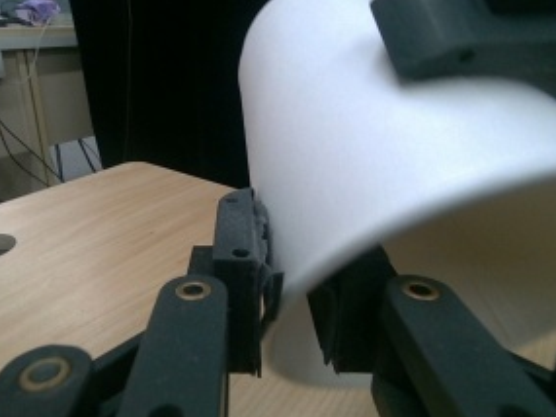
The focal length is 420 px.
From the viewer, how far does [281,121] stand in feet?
0.344

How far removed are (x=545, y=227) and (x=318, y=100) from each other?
0.311 feet

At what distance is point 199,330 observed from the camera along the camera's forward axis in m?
0.061

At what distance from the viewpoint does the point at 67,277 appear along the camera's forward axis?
327 mm

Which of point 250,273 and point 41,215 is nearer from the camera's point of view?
point 250,273

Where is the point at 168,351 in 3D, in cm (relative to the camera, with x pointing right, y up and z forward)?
(-1.5, -2.0, 5.7)

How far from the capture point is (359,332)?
8.1 centimetres

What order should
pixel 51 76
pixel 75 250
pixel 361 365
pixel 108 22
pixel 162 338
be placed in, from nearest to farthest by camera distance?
pixel 162 338 < pixel 361 365 < pixel 75 250 < pixel 108 22 < pixel 51 76

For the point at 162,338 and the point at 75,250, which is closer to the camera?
the point at 162,338

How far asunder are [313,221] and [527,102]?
52mm

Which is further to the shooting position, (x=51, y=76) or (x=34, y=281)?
(x=51, y=76)

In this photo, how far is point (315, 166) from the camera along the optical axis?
86 millimetres

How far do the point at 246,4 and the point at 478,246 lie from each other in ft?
3.663

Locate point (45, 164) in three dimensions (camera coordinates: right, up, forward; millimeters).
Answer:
(-880, 166, 1520)

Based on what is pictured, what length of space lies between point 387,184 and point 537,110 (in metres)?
0.042

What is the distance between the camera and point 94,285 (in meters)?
0.319

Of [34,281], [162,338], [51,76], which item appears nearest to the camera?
[162,338]

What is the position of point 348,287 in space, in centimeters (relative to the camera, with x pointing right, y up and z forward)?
(1.3, -1.4, 7.9)

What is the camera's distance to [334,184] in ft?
0.260

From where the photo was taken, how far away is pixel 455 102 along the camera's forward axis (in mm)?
75

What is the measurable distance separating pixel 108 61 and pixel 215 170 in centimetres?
49.1

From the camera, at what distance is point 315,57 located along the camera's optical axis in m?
0.109

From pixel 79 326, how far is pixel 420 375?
0.274m
